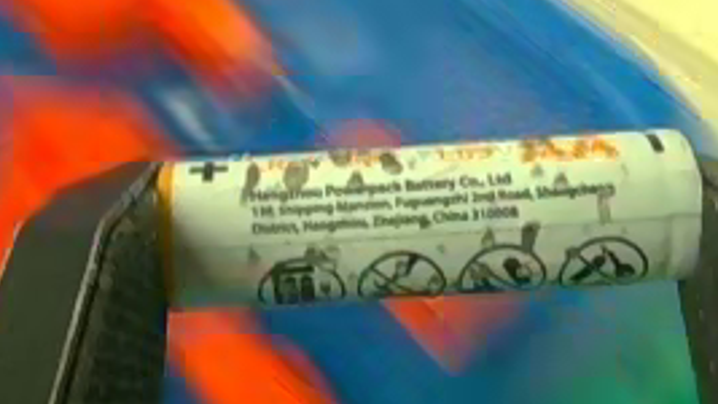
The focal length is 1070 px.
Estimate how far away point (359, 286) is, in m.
0.10
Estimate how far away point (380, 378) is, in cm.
17.7
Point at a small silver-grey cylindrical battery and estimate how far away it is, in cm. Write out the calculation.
Location: (428, 219)
Endpoints: (167, 237), (704, 202)
Apparent size = √((704 - 167)² + (237 - 202)²) = 538 px
Actual size ≈ 4.6 cm
Distance = focal length · actual size / apparent size = 1070 · 4.6 / 538 = 9.1 cm
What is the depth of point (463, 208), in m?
0.09
